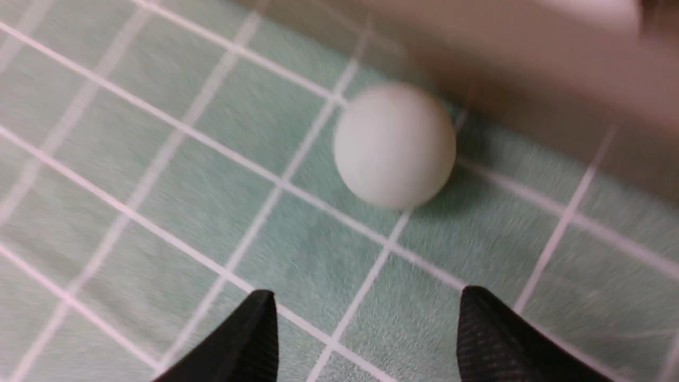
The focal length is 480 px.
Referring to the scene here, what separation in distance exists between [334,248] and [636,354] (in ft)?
0.313

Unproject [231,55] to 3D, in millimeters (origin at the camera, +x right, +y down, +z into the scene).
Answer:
(-45, -55, 183)

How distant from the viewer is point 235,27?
0.610ft

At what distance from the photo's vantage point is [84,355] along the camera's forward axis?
16.3 cm

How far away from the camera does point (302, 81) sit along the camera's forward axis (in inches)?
6.94

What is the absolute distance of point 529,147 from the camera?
15.9 centimetres

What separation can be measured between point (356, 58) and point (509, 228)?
0.264 ft

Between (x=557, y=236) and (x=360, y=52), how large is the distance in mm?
92

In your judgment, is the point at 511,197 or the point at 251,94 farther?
the point at 251,94

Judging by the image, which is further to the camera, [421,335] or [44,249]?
[44,249]

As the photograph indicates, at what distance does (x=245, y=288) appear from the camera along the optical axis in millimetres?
161

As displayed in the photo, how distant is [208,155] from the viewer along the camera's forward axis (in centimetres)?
17.4

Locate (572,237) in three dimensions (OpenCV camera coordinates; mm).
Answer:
(69, 12, 151)

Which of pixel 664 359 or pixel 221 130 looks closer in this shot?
pixel 664 359

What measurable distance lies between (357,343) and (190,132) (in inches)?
3.79

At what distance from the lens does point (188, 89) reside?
18.2 cm

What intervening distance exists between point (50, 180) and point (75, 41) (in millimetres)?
59

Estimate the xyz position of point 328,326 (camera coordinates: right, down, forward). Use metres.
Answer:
(-0.007, 0.041, 0.155)

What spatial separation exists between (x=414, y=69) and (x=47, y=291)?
15.2 centimetres

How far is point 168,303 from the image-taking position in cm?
16.4

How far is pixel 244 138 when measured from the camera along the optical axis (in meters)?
0.174
